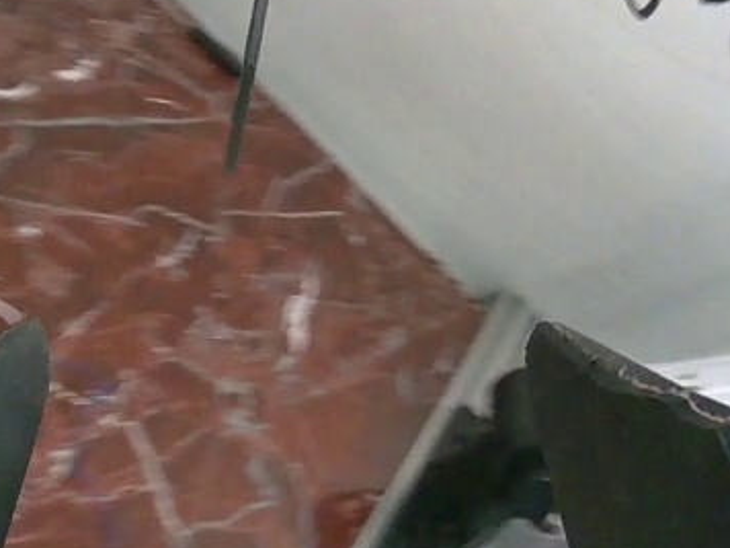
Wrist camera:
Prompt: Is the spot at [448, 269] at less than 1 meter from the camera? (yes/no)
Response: yes

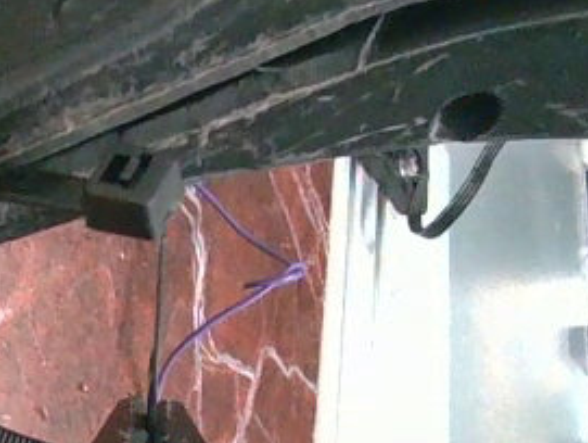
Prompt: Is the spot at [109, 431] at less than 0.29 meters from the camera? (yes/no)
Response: yes

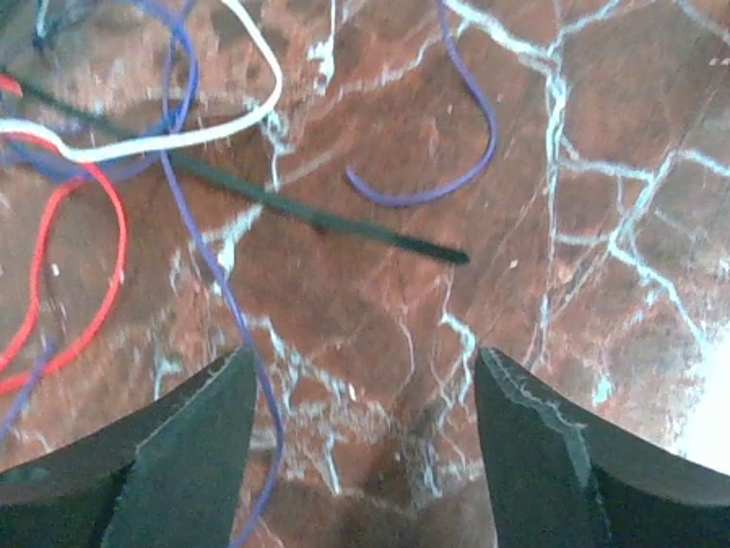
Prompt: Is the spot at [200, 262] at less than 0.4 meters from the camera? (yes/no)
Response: yes

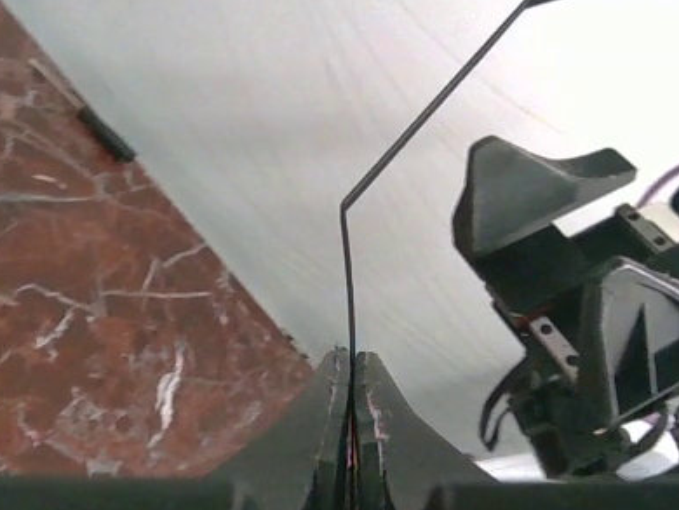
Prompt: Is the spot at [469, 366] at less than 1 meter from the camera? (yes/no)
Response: yes

